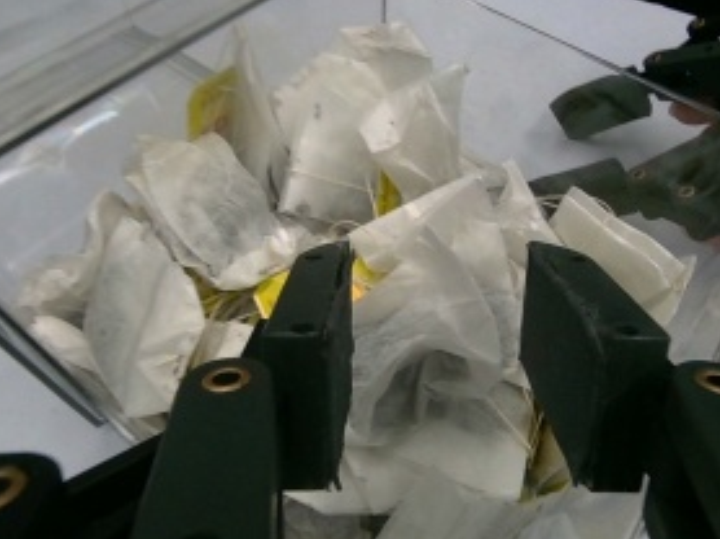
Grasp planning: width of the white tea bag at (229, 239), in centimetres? 3.1 centimetres
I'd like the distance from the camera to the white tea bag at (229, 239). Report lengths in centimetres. 15.9 centimetres
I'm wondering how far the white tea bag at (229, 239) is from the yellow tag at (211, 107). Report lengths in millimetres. 47 millimetres
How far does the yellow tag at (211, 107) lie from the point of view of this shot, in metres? 0.177 metres
